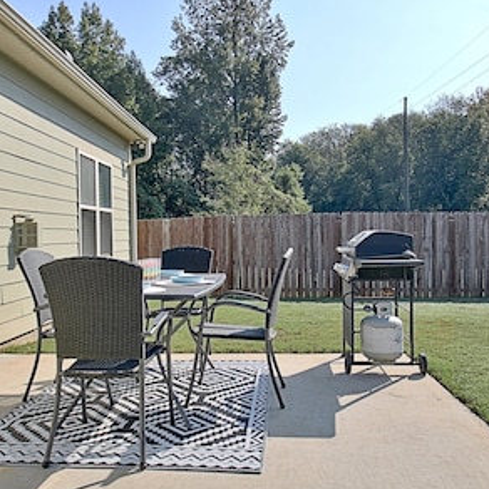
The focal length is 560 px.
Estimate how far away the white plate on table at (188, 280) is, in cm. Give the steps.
Opposite edges: (171, 280), (206, 280)
Actual size ≈ 25.9 cm
Apparent size = 206 - 171 = 35 px
Depth = focal length × actual size / apparent size = 560 × 25.9 / 35 = 414.4 cm
